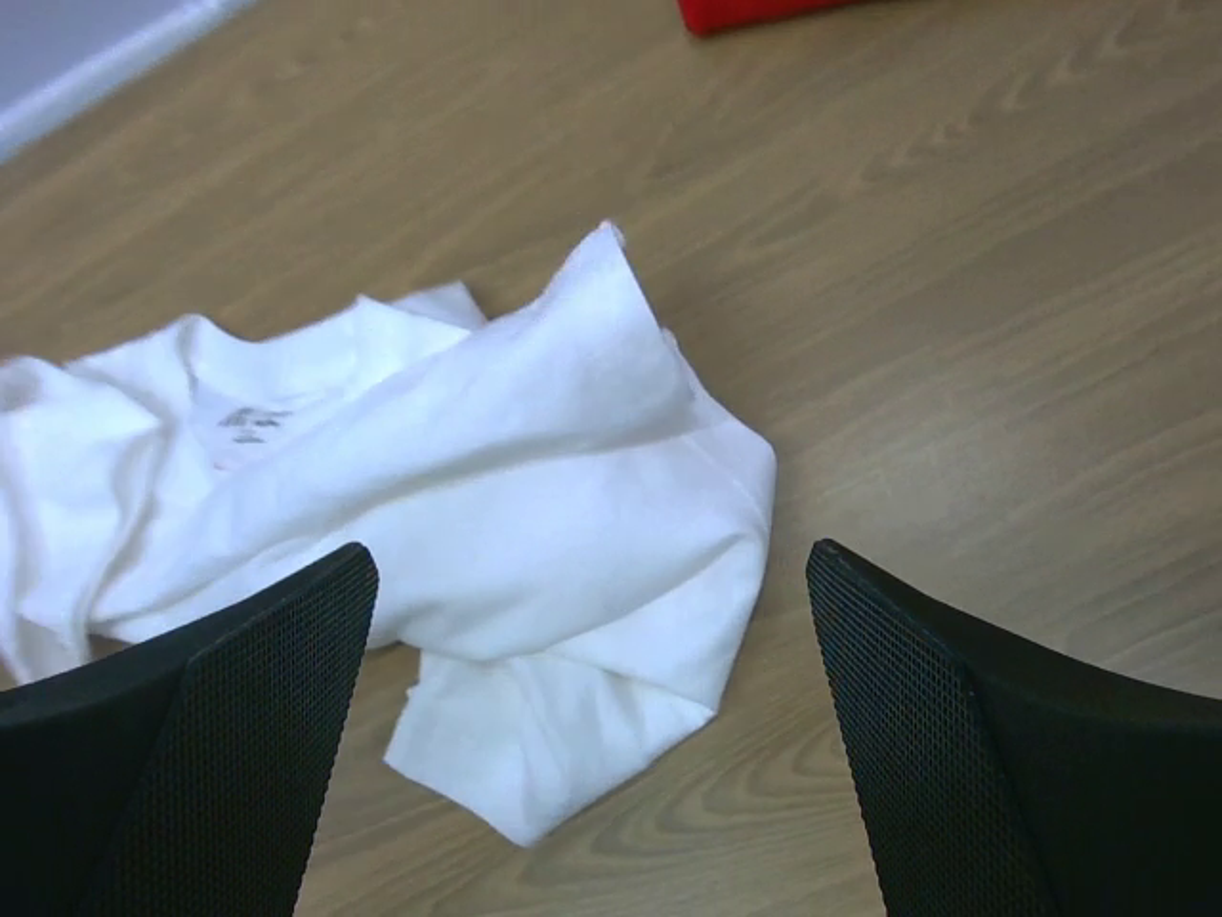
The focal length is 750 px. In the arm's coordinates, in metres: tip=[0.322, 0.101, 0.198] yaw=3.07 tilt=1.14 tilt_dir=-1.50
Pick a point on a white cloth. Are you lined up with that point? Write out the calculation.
White cloth: at (548, 491)
Spot straight below the gripper: (710, 603)
Error right in the picture ≈ -0.057 m
Error up in the picture ≈ 0.043 m
Picture right, in the arm's axes = (cos(yaw), sin(yaw)) = (cos(3.07), sin(3.07)) = (-0.997, 0.072)
Picture up, in the arm's axes = (-sin(yaw), cos(yaw)) = (-0.072, -0.997)
Move = error right × picture right + error up × picture up = -0.057 × (-0.997, 0.072) + 0.043 × (-0.072, -0.997) = (0.054, -0.047) m
Target = tip + move = (0.322, 0.101) + (0.054, -0.047) = (0.376, 0.054) m
Distance to move = √(0.054² + (-0.047)²) = 0.072 m
Lined up (within 0.02 m)? 0.072 ≥ 0.02, so no
